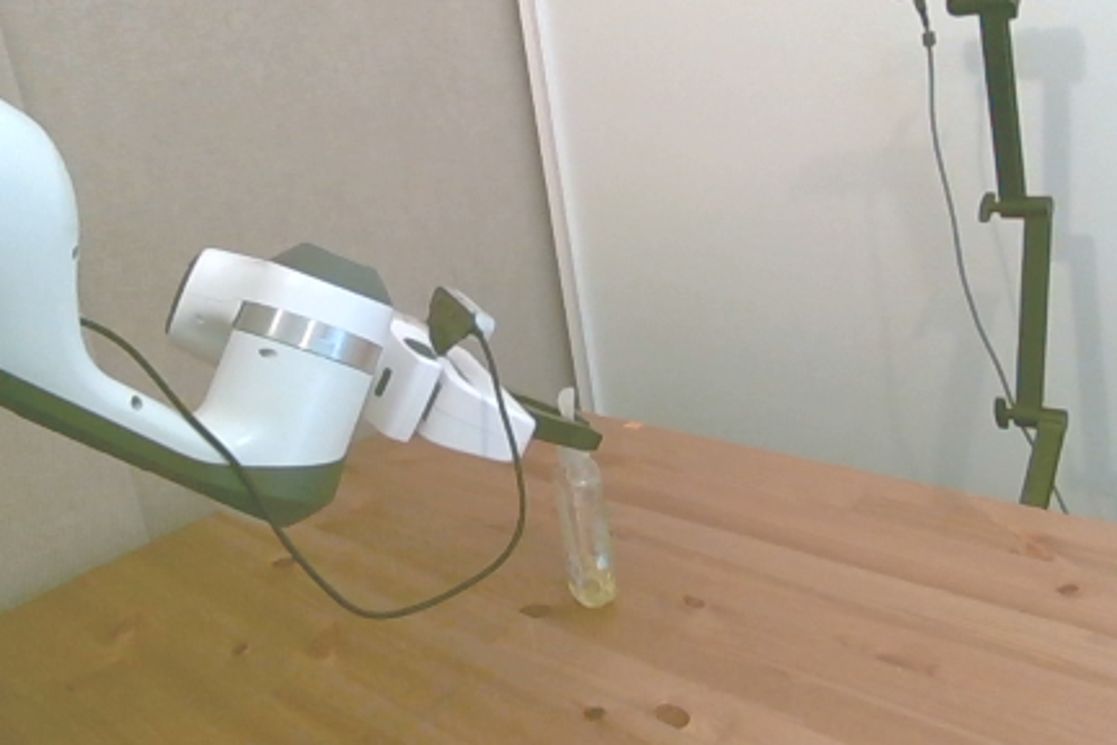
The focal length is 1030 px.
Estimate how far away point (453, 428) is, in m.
0.73
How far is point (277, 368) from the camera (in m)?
0.64
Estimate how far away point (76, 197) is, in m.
0.53
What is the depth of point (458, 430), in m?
0.74
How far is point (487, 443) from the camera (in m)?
0.74
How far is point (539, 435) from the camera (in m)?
0.84
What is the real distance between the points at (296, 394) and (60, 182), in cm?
19.1
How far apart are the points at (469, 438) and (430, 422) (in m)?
0.03
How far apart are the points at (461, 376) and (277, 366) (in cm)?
19.0
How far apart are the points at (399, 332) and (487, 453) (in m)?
0.11
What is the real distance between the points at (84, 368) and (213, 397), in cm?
11.2
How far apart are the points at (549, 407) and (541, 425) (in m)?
0.04
